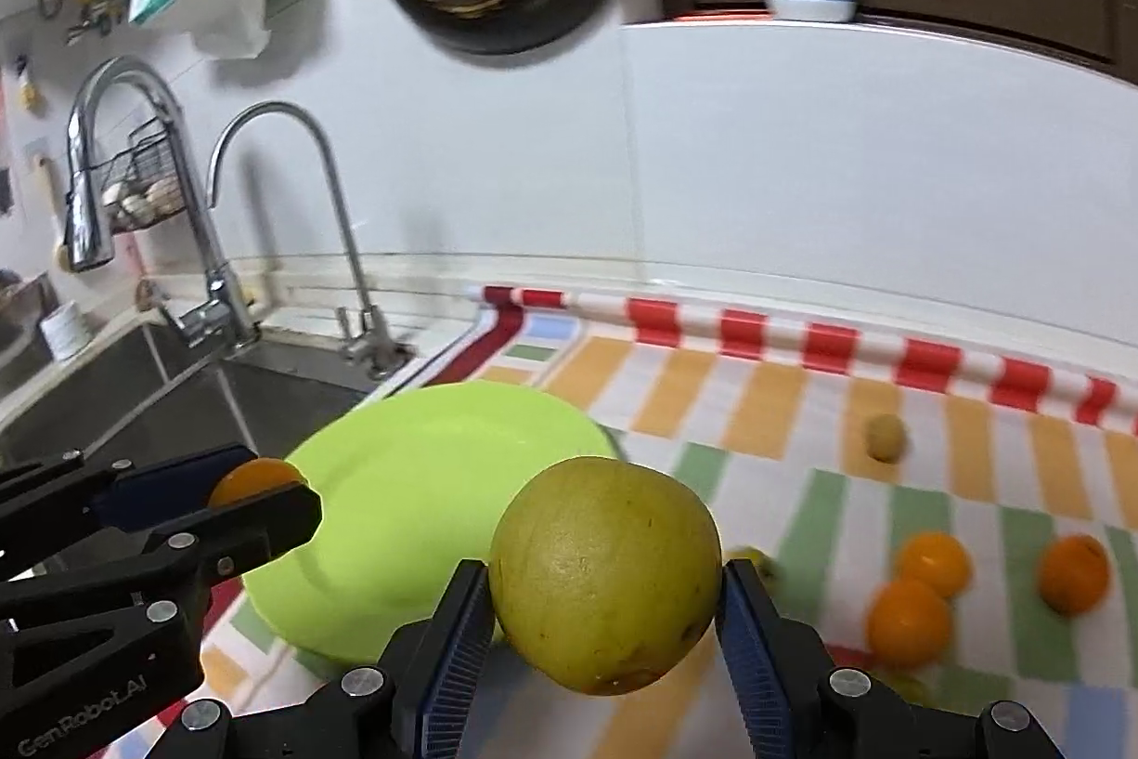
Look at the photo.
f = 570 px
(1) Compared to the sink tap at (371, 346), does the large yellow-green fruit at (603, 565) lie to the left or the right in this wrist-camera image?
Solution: right
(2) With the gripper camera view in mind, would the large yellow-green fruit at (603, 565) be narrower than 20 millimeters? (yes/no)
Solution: no
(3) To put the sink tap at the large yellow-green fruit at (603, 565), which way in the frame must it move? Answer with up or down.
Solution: down
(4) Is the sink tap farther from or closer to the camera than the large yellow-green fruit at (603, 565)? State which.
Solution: farther
